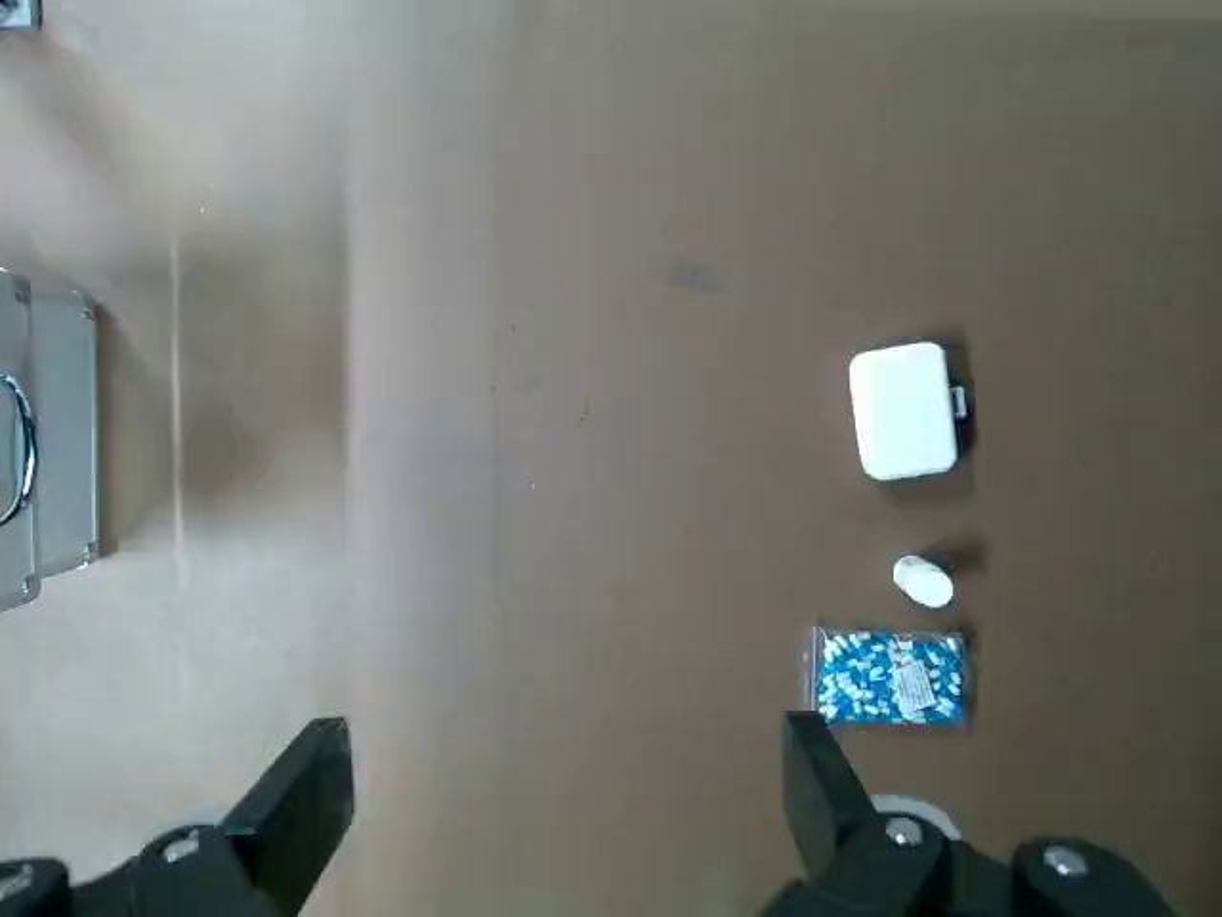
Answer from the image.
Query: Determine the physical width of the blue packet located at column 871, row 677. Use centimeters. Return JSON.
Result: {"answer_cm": 8.2}
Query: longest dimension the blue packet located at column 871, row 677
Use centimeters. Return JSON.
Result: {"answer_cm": 13.4}
